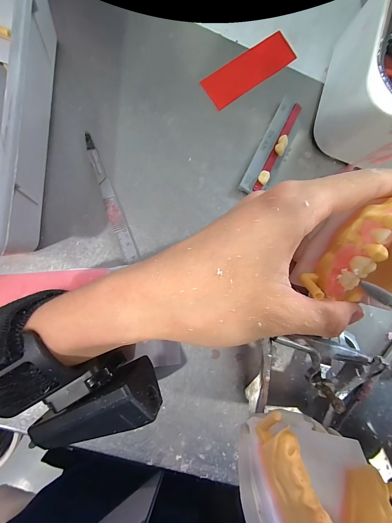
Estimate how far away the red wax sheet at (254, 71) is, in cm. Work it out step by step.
Edges: (208, 97), (288, 43)
Physical span ≈ 7.6 cm
Apparent span = √((288 − 208)² + (97 − 43)²) = 97 px
Focal length ≈ 240 px
Distance from the camera = focal length × physical span ÷ apparent span = 240 × 7.6 ÷ 97 = 18.8 cm
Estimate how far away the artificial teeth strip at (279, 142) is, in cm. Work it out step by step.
Edges: (299, 105), (256, 191)
Physical span ≈ 7.2 cm
Apparent span = √((299 − 256)² + (191 − 105)²) = 96 px
Distance from the camera = focal length × physical span ÷ apparent span = 240 × 7.2 ÷ 96 = 18.0 cm
